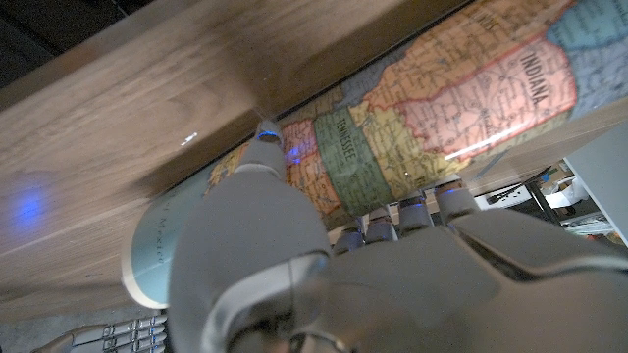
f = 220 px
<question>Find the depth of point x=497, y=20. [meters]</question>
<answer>The camera is 0.101 m from point x=497, y=20.</answer>
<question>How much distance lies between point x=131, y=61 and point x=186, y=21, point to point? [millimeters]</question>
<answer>Just about 37 mm.</answer>
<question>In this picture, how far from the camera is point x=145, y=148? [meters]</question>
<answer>Looks like 0.166 m.</answer>
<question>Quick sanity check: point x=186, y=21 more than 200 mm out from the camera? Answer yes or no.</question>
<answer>no</answer>
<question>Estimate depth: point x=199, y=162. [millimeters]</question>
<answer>197 mm, roughly.</answer>
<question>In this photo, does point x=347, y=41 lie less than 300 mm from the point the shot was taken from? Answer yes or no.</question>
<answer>yes</answer>
